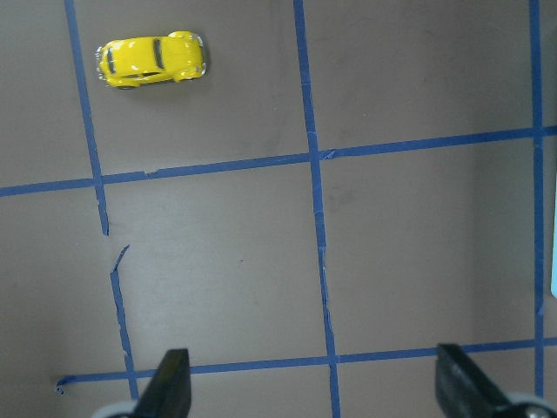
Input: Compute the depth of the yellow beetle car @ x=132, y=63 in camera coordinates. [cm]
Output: 40.7 centimetres.
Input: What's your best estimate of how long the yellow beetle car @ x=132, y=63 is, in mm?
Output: 112 millimetres.
